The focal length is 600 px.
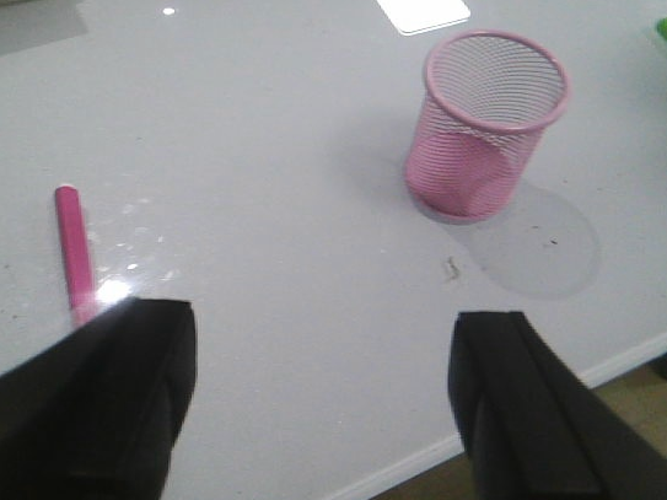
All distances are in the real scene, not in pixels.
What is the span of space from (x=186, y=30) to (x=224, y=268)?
9.66 inches

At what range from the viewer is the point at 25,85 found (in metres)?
0.474

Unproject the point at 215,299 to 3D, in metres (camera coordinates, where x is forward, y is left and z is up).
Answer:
(0.383, 0.074, -0.031)

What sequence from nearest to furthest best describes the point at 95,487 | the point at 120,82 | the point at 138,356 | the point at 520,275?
1. the point at 95,487
2. the point at 138,356
3. the point at 520,275
4. the point at 120,82

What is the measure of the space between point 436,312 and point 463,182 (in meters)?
0.086

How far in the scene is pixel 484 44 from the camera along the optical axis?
38.2 centimetres

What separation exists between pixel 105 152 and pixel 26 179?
0.055 m

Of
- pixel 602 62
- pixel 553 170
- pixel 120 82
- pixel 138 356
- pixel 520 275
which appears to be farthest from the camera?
pixel 602 62

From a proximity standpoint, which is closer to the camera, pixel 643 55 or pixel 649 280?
pixel 649 280

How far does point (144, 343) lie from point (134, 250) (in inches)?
12.47

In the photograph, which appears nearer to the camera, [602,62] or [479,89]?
[479,89]

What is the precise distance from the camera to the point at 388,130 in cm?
46.4

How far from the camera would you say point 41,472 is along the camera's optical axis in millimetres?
75

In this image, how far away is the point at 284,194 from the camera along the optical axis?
42.9 cm

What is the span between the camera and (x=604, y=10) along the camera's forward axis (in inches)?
21.97

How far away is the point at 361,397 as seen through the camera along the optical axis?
1.163ft

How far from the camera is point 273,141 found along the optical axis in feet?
1.491

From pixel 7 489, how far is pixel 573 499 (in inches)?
2.54

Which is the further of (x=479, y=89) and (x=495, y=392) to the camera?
(x=479, y=89)

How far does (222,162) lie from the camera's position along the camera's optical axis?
44.1 centimetres

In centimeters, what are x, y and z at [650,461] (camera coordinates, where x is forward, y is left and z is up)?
(7.6, -3.9, -2.6)

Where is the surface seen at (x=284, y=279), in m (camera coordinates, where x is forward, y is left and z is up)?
(0.393, 0.032, -0.019)

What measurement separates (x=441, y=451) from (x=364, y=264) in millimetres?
123
